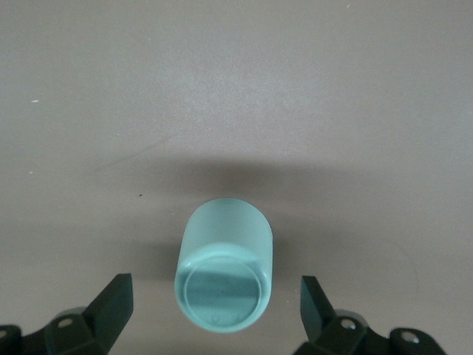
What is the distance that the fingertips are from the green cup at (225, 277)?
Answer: 0.005 m
